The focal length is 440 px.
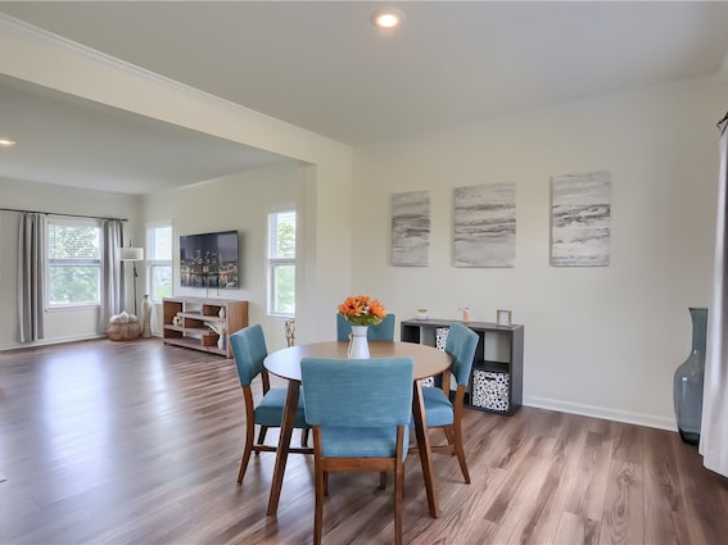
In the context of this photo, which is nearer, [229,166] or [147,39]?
[147,39]

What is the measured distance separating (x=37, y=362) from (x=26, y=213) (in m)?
2.45

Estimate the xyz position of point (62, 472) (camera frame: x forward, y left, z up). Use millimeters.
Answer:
(2669, 1808, -1201)

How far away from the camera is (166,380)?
15.8 ft

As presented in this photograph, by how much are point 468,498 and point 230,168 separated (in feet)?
16.6

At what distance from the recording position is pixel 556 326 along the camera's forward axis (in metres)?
3.73

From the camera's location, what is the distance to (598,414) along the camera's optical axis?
11.6 ft

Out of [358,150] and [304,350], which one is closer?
[304,350]

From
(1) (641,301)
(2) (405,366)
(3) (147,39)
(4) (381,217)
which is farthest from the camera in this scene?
(4) (381,217)

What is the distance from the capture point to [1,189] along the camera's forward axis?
6579 mm

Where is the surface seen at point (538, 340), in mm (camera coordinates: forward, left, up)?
(3826, -1536, -598)

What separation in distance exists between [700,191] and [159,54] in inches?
151

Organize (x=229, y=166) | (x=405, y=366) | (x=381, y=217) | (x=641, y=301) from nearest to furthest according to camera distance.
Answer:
(x=405, y=366) → (x=641, y=301) → (x=381, y=217) → (x=229, y=166)

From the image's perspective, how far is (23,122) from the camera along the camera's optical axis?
13.5ft

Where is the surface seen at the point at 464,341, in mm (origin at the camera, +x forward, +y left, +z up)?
(2614, -601, -415)

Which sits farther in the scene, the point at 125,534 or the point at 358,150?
the point at 358,150

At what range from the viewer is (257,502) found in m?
2.33

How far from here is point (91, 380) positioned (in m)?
4.85

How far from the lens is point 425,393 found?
2.73 m

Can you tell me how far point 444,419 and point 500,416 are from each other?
143 centimetres

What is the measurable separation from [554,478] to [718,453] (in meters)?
0.90

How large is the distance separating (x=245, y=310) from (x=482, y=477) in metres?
4.45

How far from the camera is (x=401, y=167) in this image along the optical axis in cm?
463
